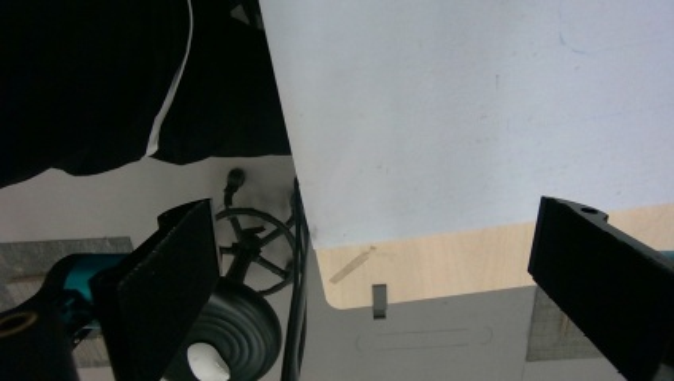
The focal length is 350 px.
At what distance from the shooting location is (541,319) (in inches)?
63.22

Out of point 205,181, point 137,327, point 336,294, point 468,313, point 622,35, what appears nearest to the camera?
point 137,327

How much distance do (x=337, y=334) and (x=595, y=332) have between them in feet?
5.58

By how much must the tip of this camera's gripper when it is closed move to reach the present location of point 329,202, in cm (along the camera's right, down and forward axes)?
(-1.7, 0.9, 33.4)

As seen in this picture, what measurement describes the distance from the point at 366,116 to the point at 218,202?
105.0 centimetres

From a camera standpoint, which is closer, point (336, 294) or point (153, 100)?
point (153, 100)

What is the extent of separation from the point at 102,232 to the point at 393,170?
1398 millimetres

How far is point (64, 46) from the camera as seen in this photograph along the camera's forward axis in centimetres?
31.1

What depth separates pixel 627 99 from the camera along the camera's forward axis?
1.300ft

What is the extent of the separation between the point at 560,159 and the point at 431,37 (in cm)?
22.2

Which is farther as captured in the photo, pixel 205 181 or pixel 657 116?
pixel 205 181

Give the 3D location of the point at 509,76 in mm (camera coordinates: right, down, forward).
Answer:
(195, -127, 387)

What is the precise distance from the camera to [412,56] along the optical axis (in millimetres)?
378

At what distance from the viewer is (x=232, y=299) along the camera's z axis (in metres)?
0.78

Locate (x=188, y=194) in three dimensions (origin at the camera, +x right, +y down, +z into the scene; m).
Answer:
(-0.563, 0.017, 1.312)

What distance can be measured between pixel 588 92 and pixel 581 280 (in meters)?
0.41

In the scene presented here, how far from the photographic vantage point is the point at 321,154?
16.58 inches

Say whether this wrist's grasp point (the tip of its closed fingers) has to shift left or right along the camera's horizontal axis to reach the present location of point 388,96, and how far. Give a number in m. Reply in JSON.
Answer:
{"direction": "right", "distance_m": 0.051}

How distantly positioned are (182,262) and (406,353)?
6.017ft

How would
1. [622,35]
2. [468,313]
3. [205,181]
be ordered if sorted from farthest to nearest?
1. [468,313]
2. [205,181]
3. [622,35]

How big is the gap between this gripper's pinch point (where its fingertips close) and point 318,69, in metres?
0.31

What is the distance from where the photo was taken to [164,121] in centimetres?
48.4

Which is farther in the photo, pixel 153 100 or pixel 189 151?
pixel 189 151

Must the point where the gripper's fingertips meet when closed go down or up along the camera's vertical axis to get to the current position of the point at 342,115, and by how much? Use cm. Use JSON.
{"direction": "up", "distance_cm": 9.4}

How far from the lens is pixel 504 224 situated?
0.46 meters

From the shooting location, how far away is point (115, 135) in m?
0.41

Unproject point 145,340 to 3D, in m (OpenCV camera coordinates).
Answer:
(-0.036, 0.028, 0.064)
